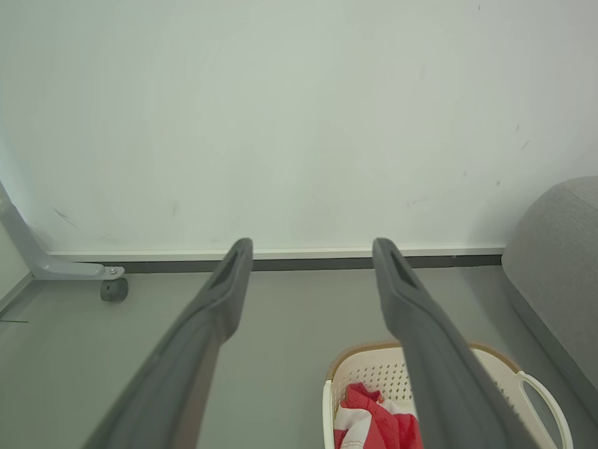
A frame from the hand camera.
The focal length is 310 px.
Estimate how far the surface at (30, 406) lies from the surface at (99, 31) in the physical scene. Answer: 0.665 m
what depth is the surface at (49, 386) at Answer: 0.533 m
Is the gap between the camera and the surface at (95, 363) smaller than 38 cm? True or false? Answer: false
